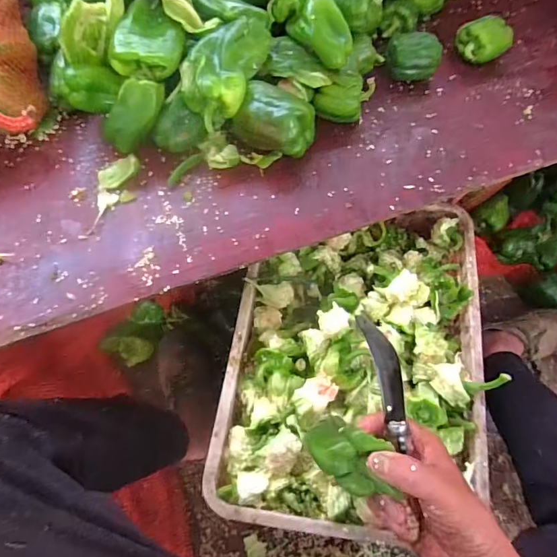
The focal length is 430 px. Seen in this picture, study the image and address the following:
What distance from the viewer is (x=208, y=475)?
53.1cm

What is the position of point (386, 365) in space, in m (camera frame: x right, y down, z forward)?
(0.107, 0.086, 0.418)

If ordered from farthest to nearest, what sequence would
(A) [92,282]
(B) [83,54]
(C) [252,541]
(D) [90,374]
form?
(D) [90,374] → (C) [252,541] → (B) [83,54] → (A) [92,282]

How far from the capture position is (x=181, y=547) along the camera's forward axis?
72.6 cm

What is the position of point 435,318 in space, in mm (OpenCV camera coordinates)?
(235, 60, 629)

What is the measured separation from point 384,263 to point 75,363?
62.3cm

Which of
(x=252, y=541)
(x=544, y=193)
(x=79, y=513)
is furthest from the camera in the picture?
(x=544, y=193)

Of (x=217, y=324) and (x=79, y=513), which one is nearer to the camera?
(x=79, y=513)

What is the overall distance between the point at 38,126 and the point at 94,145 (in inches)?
3.95

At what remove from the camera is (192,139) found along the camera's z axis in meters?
0.657

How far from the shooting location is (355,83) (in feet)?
2.165

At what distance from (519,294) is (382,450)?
727 mm

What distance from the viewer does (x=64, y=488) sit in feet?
1.308

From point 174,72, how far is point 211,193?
18.0 centimetres

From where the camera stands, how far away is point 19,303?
1.813 ft

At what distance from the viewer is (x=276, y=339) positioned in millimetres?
621

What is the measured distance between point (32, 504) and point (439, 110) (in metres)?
0.782

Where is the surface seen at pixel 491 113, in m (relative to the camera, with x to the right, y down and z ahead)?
(0.369, -0.286, 0.731)

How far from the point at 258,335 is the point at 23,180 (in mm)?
421

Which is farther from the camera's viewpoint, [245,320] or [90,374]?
[90,374]

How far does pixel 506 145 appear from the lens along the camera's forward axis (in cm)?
69.9

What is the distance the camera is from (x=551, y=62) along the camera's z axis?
803 millimetres
